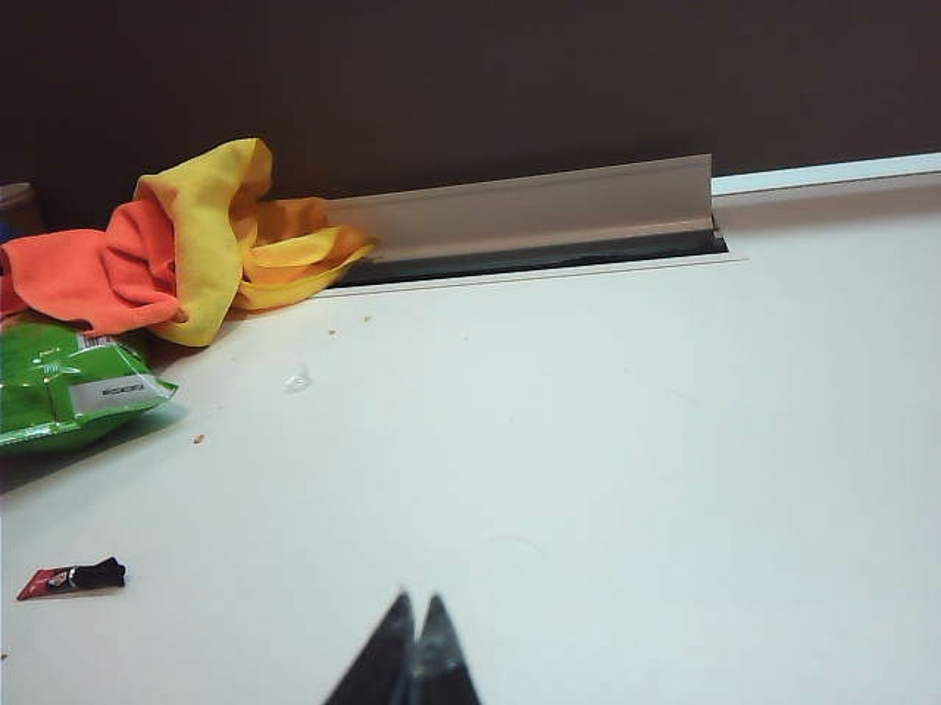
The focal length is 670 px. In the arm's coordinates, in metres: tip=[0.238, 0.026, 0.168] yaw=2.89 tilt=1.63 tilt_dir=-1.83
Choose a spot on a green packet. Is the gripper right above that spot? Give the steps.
Green packet: pixel (69, 385)
Going straight down, the gripper lands: below the image
Gap right in the image ≈ -0.268 m
Gap up in the image ≈ 0.293 m
Image right, in the arm's axes = (cos(yaw), sin(yaw)) = (cos(2.89), sin(2.89)) = (-0.969, 0.249)
Image up, in the arm's axes = (-sin(yaw), cos(yaw)) = (-0.249, -0.969)
Move = gap right × image right + gap up × image up = -0.268 × (-0.969, 0.249) + 0.293 × (-0.249, -0.969) = (0.187, -0.351) m
Goal = tip + move = (0.238, 0.026) + (0.187, -0.351) = (0.425, -0.325) m
Length of the move = √(0.187² + (-0.351)²) = 0.398 m
Lined up (within 0.02 m)? 0.398 ≥ 0.02, so no
